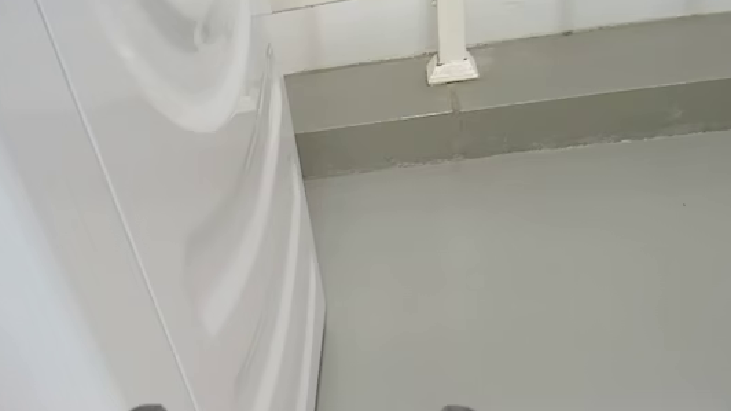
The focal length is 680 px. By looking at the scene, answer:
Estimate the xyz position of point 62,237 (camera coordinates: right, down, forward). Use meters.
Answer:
(-0.098, 0.010, 0.209)

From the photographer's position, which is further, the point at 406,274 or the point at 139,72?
the point at 406,274

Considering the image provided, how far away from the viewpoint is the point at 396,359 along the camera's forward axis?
691mm

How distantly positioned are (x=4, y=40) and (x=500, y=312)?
24.45 inches

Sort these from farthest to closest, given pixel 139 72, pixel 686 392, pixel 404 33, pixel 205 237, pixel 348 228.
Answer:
pixel 404 33
pixel 348 228
pixel 686 392
pixel 205 237
pixel 139 72

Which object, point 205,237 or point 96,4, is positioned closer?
point 96,4

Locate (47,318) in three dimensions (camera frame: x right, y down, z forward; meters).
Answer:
(-0.106, 0.037, 0.210)

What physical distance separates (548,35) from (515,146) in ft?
0.923

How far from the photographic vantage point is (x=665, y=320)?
695 mm

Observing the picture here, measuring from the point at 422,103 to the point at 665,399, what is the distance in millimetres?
559

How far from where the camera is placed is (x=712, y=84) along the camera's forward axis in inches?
38.82

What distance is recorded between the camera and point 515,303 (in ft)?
2.448

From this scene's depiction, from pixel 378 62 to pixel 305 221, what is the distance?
539 mm

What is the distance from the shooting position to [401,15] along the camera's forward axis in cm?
112.2

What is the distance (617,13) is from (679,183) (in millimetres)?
403

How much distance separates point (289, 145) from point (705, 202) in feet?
1.736

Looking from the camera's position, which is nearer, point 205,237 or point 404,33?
point 205,237

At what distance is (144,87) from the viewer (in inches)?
11.48

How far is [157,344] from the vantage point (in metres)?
0.273

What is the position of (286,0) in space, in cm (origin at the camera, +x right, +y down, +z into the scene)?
(-12.0, -29.6, 104.0)

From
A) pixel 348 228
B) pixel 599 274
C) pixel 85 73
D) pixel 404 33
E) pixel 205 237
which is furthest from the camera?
pixel 404 33

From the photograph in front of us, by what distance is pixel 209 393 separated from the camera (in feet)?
1.074

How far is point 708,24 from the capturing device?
3.777 ft
